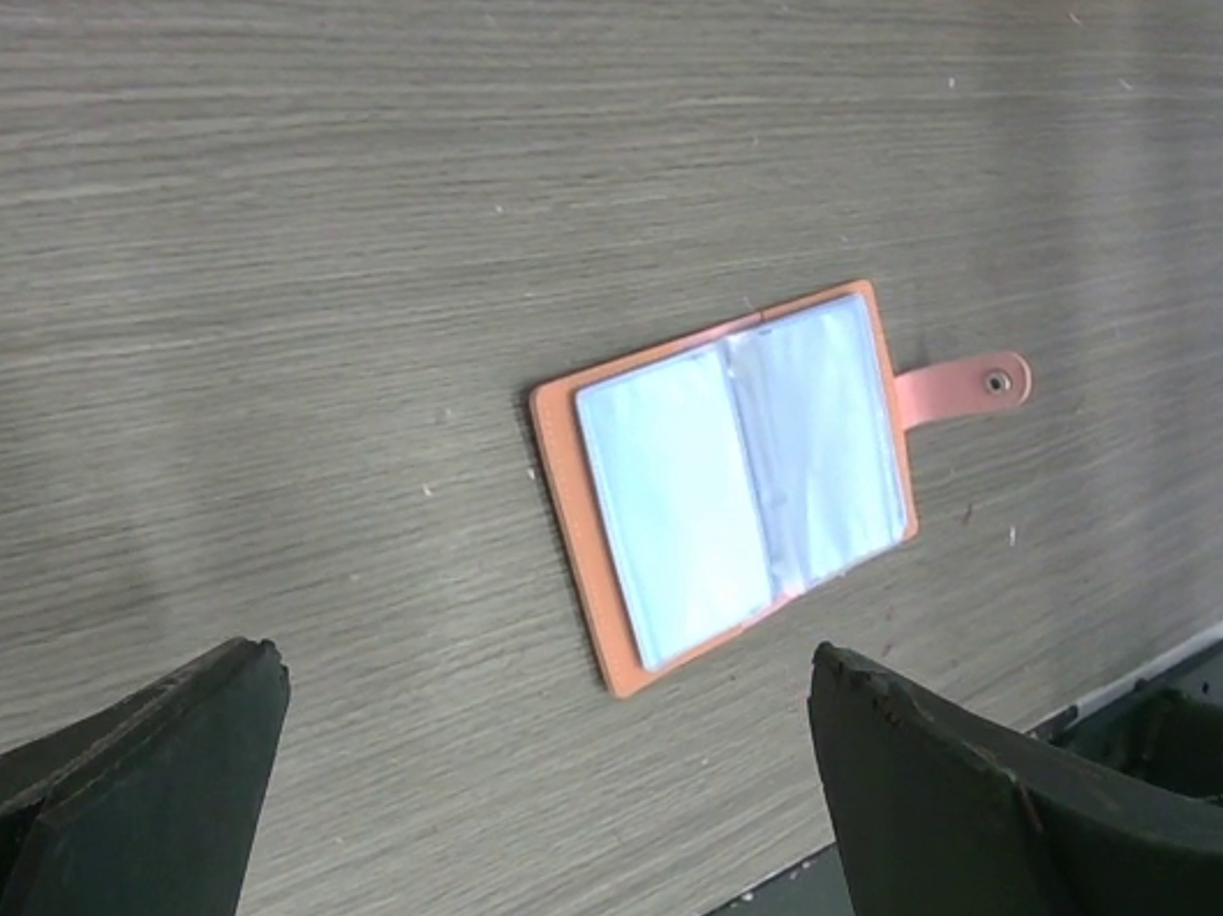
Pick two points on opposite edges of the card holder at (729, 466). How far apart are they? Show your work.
True span ≈ 9.8 cm
Edges: (748, 318), (834, 575)
Span in pixels = √((834 - 748)² + (575 - 318)²) = 271 px
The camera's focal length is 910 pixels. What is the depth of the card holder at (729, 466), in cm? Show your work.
Depth = focal length × true span / span in pixels = 910 × 9.8 / 271 = 32.9 cm
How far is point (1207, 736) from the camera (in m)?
0.441
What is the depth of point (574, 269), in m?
0.280
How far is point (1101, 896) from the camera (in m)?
0.071
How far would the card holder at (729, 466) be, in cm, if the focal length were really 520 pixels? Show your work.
Depth = focal length × true span / span in pixels = 520 × 9.8 / 271 = 18.8 cm
